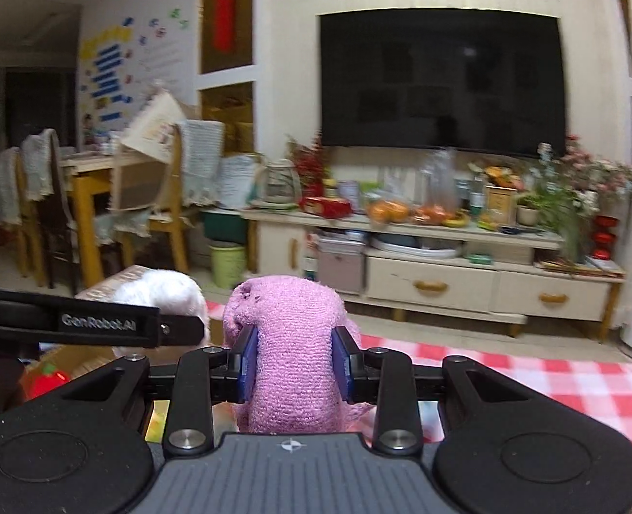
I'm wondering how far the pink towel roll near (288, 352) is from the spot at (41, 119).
It comes to 4.73m.
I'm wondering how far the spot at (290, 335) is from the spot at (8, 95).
About 4.81m, straight-line.
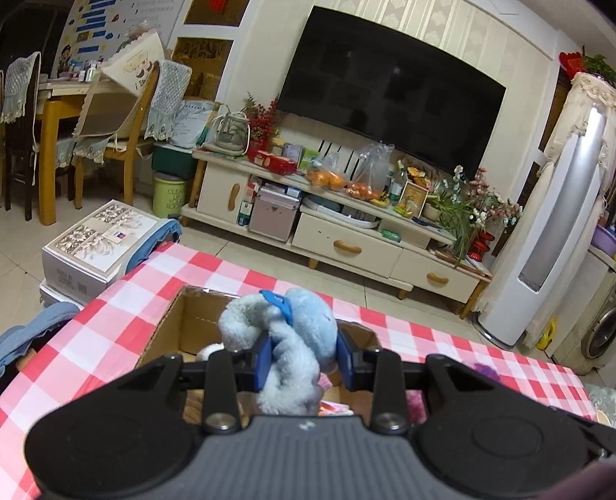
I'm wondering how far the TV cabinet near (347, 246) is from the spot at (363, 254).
It comes to 0.10m.
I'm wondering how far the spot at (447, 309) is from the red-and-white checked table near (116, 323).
About 1.69m, straight-line.
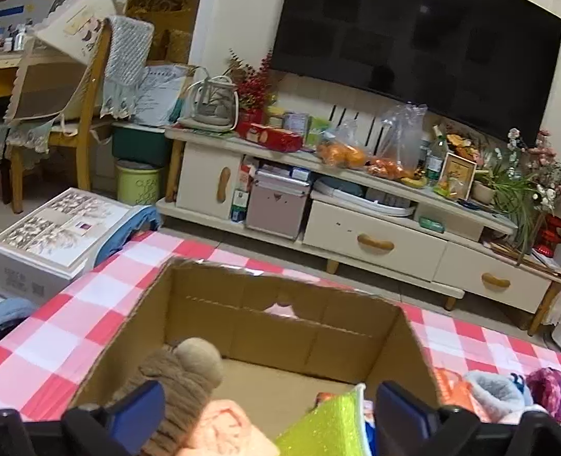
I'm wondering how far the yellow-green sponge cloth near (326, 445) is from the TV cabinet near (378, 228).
It comes to 1.25m.
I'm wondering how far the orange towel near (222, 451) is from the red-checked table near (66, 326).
About 0.25m, straight-line.
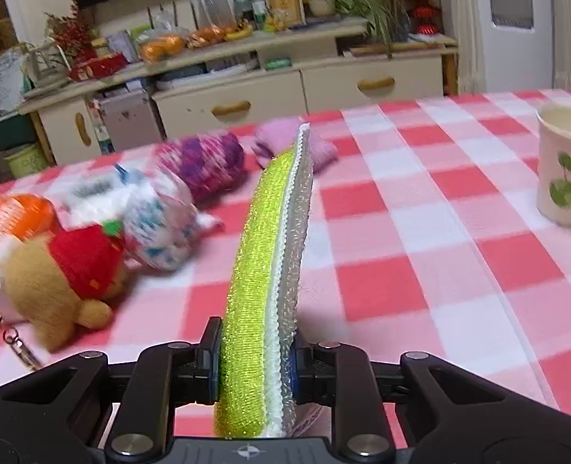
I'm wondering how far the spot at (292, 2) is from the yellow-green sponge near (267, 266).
It comes to 1.45m.
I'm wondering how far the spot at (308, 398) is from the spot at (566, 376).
About 0.16m, straight-line.
